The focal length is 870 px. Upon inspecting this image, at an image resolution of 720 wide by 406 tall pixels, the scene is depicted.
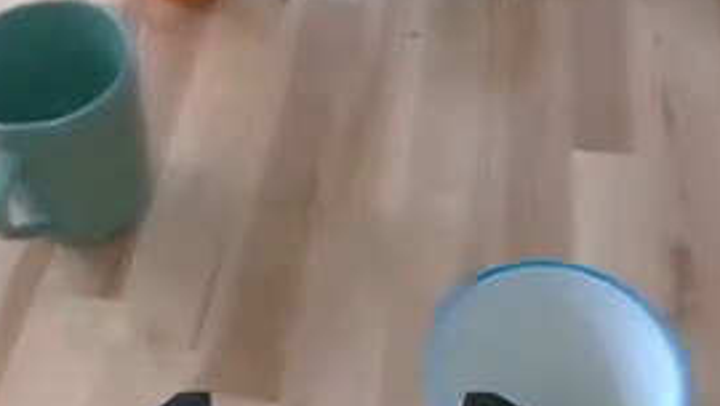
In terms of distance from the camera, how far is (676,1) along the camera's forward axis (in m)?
0.577

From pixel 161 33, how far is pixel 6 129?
20.5cm

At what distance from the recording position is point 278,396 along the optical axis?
15.44 inches

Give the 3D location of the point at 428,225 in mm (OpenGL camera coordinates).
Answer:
(34, -13, -458)

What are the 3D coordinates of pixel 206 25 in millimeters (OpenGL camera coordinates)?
(-100, 113, -558)

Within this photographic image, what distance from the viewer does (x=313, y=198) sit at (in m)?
0.468

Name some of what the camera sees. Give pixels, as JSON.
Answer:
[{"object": "green mug", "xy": [60, 113]}]

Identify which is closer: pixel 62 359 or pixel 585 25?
pixel 62 359

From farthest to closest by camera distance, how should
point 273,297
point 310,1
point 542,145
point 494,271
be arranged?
1. point 310,1
2. point 542,145
3. point 273,297
4. point 494,271

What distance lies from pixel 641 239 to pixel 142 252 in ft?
0.838

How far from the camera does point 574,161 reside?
488 millimetres

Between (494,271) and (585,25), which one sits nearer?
(494,271)

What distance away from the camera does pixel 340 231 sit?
45.4cm

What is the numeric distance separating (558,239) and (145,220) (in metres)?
0.216

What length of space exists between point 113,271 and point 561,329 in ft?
0.759

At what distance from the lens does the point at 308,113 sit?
508 millimetres

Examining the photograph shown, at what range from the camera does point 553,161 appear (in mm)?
488

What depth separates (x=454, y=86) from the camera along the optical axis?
52.4 centimetres
